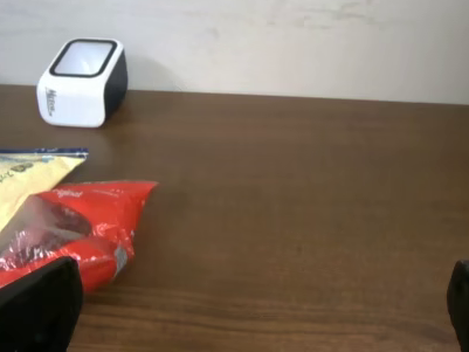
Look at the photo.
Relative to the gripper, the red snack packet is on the left.
